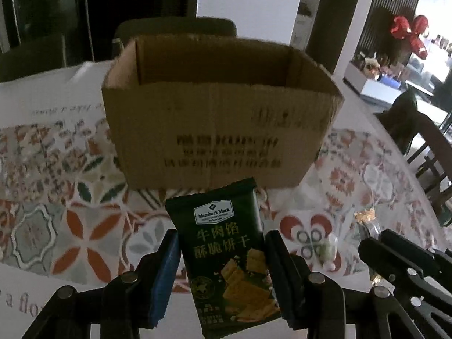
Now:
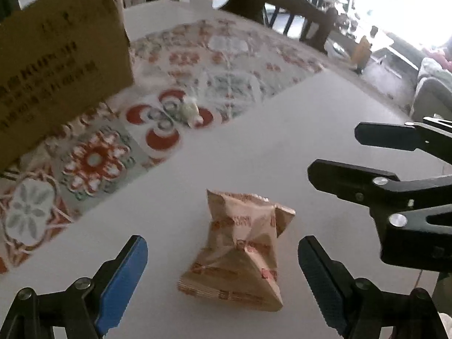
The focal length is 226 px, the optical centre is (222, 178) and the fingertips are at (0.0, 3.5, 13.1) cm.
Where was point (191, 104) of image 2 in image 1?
[333, 245]
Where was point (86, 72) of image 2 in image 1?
[269, 166]
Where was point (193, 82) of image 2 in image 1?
[341, 217]
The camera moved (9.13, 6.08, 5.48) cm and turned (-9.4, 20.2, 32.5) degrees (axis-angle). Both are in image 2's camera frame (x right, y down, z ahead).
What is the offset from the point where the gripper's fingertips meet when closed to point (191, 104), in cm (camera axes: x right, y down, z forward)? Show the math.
Same point in image 1: (333, 245)
Lens distortion: too large to triangulate
Estimated depth ≈ 23.0 cm
Right of the camera ≈ -3.3 cm
Down from the camera ≈ -7.9 cm
From the fingertips = (right, down, depth) − fingertips = (-3.3, -7.9, 23.0) − (0.0, 3.5, 13.1) = (-3.3, -11.4, 9.9) cm
Would the fingertips close on that exact spot? no
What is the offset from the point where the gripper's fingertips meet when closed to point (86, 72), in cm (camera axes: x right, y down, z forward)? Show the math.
Same point in image 1: (269, 166)
Lens distortion: too large to triangulate
Estimated depth ≈ 19.8 cm
Right of the camera ≈ -15.1 cm
Down from the camera ≈ -11.7 cm
From the fingertips = (right, down, depth) − fingertips = (-15.1, -11.7, 19.8) − (0.0, 3.5, 13.1) = (-15.1, -15.2, 6.7) cm
Would the fingertips close on that exact spot? no
